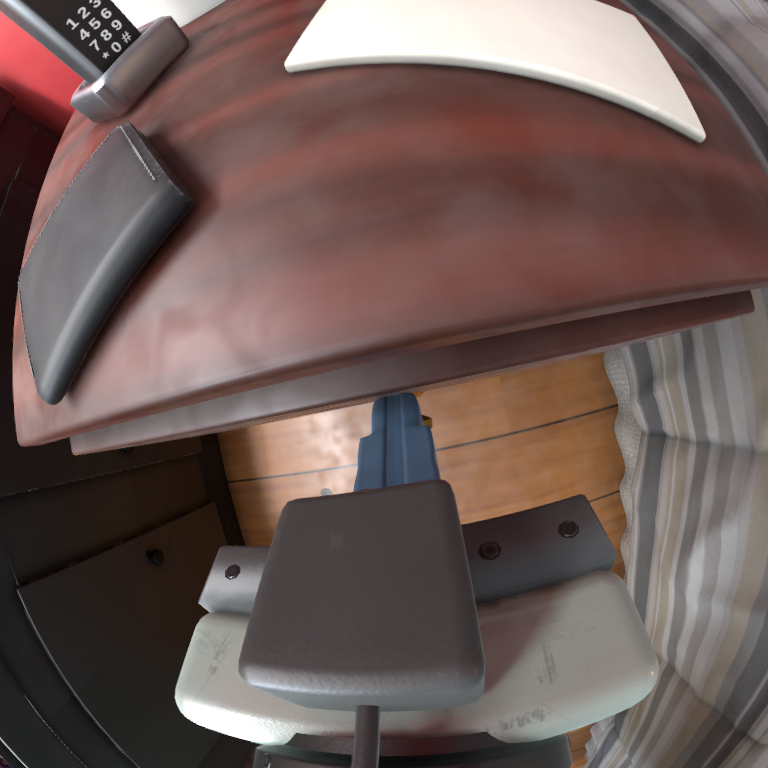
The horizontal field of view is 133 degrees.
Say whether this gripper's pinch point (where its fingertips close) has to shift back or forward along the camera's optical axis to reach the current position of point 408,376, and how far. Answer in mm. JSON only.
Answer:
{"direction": "back", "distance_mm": 42}

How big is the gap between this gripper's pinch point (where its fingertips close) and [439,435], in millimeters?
484

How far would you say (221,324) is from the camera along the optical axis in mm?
93

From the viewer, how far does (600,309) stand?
85 millimetres

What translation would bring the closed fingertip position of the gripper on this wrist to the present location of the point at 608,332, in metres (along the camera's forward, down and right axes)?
(-0.052, -0.037, 0.078)

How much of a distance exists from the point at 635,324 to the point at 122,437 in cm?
24.3

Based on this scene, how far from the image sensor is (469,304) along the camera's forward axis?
0.08 metres

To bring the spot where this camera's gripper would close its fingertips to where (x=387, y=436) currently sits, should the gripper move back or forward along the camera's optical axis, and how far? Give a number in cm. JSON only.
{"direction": "back", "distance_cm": 3.4}

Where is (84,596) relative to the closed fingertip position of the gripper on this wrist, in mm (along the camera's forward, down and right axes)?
(76, 255, -390)

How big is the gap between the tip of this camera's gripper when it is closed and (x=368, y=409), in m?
0.49

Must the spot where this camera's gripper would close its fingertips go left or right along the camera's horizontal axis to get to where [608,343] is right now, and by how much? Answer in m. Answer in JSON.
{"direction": "right", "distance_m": 0.079}

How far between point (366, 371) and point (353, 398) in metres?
0.01

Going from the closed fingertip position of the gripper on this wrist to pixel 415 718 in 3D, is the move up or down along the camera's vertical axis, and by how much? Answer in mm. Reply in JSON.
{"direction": "down", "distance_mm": 35}

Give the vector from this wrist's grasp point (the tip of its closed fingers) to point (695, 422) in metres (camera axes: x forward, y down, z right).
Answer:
(0.120, 0.031, 0.377)

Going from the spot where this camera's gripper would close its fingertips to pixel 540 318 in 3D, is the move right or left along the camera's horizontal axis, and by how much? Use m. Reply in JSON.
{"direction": "right", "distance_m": 0.037}

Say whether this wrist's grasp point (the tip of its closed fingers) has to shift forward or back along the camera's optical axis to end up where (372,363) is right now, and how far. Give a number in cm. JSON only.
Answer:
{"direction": "back", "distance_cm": 4.1}

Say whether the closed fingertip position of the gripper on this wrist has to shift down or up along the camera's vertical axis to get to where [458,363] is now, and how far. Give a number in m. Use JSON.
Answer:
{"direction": "up", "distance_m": 0.024}

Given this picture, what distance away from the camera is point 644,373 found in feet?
1.24

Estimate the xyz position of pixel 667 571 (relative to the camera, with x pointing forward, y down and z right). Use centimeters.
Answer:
(29.2, 26.7, 40.4)
